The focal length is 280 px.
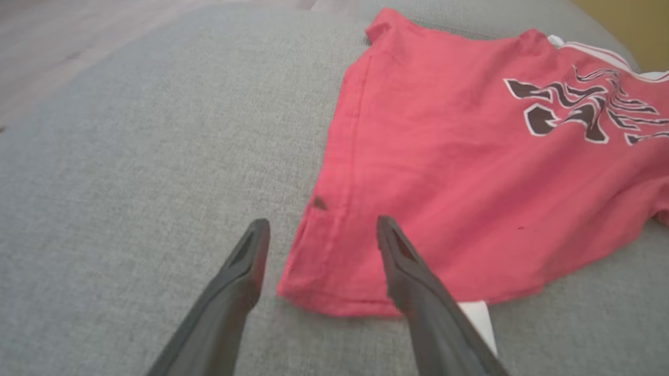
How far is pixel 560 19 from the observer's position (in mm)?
557

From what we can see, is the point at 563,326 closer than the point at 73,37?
Yes

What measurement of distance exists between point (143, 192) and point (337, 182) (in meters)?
0.100

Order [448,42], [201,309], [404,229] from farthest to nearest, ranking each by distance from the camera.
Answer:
[448,42] > [404,229] > [201,309]

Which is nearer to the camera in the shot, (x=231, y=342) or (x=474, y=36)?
(x=231, y=342)

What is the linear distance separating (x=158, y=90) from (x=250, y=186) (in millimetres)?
119

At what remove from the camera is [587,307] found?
129mm

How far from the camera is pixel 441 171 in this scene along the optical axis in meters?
0.162

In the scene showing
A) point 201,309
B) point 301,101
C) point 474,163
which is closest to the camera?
point 201,309

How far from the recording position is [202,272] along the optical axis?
0.119 m

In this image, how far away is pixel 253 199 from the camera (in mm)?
144

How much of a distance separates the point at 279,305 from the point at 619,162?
20.7 cm

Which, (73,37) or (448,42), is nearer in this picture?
(448,42)

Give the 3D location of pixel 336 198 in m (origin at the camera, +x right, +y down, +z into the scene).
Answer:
(0.001, 0.005, 0.129)

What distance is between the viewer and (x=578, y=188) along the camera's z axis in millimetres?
164

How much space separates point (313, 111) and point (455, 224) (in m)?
0.116

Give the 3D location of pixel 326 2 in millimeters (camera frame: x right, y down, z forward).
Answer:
(-46, -1034, 1596)

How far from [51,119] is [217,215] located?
149 millimetres

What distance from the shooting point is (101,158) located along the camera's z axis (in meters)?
0.152

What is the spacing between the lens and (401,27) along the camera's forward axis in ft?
0.982

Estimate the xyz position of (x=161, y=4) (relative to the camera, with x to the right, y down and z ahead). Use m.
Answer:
(-0.806, -0.856, 1.278)

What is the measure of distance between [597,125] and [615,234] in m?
0.116

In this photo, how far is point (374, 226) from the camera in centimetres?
13.3
